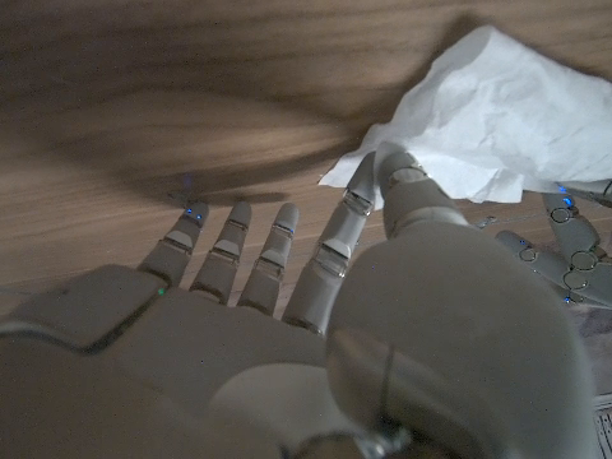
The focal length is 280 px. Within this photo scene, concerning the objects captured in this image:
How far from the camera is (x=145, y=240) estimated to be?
0.703ft

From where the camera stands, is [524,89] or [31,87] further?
[524,89]

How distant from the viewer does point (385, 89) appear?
0.396 ft

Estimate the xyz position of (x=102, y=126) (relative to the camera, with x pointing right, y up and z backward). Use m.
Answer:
(-0.079, 0.037, -0.102)

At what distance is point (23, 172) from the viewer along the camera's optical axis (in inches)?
4.47

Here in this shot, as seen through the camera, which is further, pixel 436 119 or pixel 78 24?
pixel 436 119

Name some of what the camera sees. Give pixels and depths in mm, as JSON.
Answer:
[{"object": "crumpled white tissue paper", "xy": [508, 121], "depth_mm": 130}]

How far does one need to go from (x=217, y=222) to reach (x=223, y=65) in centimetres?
13.2

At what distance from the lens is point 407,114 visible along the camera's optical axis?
0.415 ft

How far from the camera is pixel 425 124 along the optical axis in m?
0.126

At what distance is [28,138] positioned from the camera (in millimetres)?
98

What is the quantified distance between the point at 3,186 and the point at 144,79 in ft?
0.329

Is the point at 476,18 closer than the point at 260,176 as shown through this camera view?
Yes

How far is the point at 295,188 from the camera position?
18.4 cm

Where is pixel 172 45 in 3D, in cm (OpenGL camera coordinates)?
(-4.0, 5.1, -8.2)

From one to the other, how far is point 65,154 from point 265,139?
87 millimetres

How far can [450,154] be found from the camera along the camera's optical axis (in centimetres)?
14.5

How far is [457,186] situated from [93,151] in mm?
180
